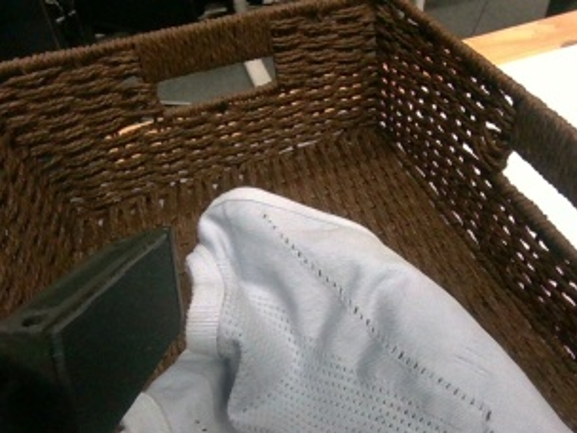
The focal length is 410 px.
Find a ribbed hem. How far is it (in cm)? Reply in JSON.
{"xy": [204, 266], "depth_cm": 21.3}
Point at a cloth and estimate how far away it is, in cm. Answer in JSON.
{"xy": [340, 363], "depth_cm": 19.0}
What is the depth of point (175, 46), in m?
0.25
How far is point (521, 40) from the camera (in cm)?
51.1
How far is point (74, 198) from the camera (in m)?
0.29
